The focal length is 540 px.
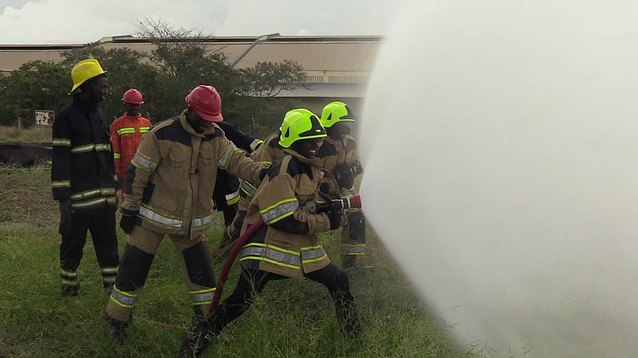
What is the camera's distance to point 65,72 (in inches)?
878

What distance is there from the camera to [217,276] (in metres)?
4.88

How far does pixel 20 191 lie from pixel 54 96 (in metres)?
14.8

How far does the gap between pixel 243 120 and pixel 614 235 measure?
646 inches

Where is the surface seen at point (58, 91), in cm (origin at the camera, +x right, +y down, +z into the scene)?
(-1067, -358, 2209)

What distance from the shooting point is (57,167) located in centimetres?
409

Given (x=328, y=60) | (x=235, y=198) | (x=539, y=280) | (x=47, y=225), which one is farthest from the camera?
(x=328, y=60)

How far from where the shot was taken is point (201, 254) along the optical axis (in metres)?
3.68

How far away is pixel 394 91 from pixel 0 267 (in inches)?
154

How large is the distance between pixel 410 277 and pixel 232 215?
2.11 metres

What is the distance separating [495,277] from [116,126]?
4467mm

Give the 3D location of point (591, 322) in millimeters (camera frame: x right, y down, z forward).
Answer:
(1926, 1011, 3816)

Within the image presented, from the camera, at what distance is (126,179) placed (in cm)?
353

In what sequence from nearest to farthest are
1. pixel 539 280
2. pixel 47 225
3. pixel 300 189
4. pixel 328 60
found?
pixel 300 189, pixel 539 280, pixel 47 225, pixel 328 60

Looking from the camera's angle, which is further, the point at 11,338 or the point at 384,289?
the point at 384,289

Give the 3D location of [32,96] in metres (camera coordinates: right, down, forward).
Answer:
(-12.23, -3.49, 23.02)

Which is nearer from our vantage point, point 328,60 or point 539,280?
point 539,280

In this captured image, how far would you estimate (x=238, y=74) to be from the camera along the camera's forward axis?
20.9 meters

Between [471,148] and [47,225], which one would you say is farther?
[47,225]

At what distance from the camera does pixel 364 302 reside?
4.30 meters

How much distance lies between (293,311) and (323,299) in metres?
0.37

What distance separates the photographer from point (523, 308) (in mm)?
3889

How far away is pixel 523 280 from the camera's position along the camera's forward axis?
3.92 meters
